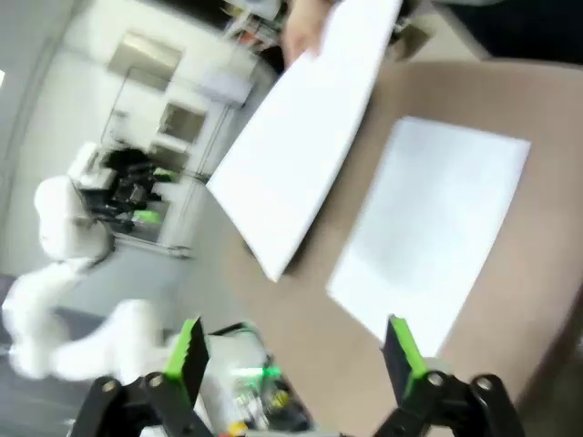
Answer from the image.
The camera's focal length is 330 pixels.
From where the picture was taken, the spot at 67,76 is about 306.8 centimetres away.
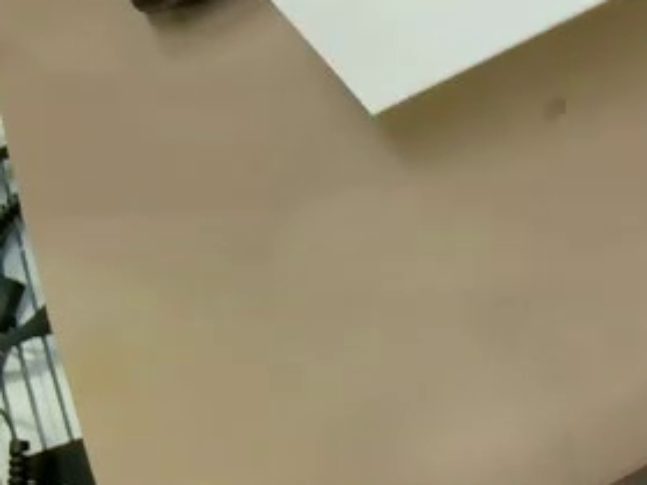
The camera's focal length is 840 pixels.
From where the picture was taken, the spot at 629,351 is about 41.2 centimetres away.
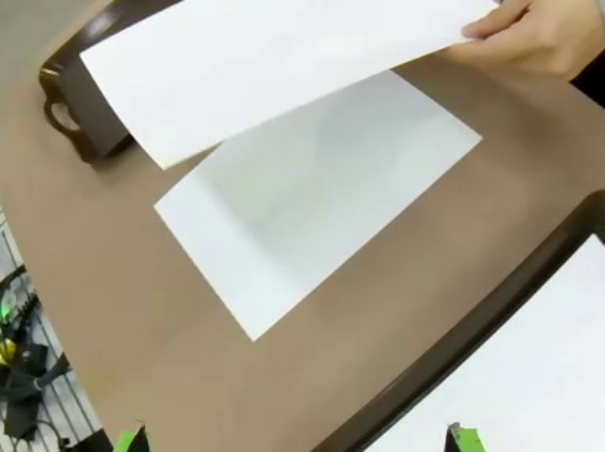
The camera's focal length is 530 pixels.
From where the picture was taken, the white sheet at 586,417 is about 36.0 centimetres away.
